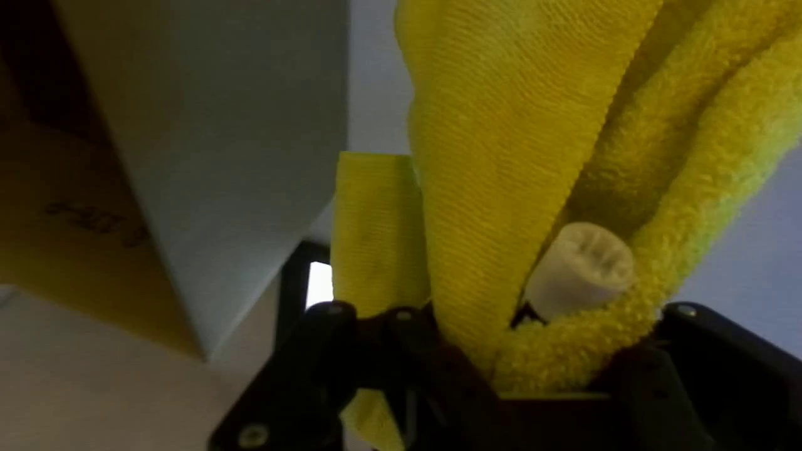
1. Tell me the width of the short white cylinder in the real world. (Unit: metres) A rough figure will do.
Close to 0.02 m.
